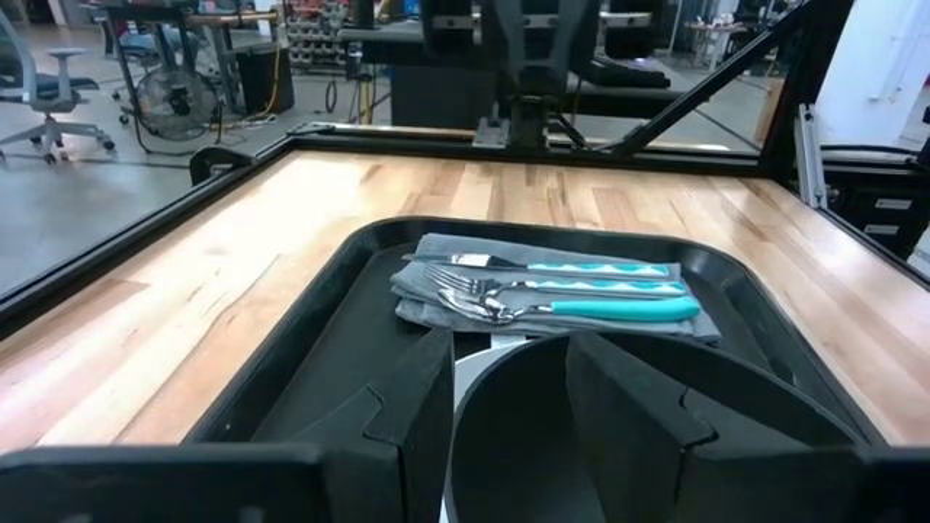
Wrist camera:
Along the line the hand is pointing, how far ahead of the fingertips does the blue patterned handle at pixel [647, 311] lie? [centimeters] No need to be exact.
22 centimeters
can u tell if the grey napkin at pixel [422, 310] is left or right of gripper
left
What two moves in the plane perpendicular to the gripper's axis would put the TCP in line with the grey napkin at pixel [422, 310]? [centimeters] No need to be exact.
left 5 centimeters / down 10 centimeters
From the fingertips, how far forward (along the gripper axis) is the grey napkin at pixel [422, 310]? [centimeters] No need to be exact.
23 centimeters
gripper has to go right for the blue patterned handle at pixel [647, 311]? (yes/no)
yes
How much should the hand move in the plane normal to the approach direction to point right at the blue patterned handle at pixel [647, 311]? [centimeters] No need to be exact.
right 12 centimeters / down 10 centimeters
